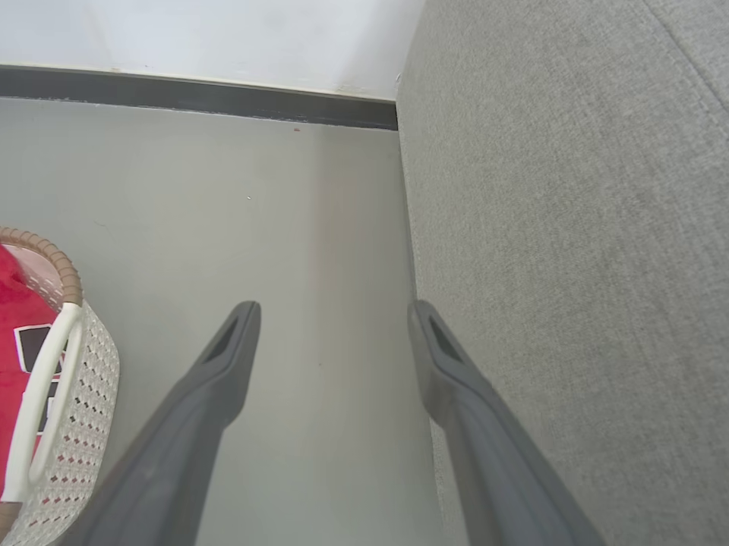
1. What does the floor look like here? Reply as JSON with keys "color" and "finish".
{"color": "grey", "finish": "smooth"}
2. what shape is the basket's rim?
The basket's rim is curved and looks round.
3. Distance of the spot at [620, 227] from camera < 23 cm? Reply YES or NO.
YES
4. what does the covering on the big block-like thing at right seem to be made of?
woven grey fabric
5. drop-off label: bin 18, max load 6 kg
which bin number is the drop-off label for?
The drop-off label is for bin 18.
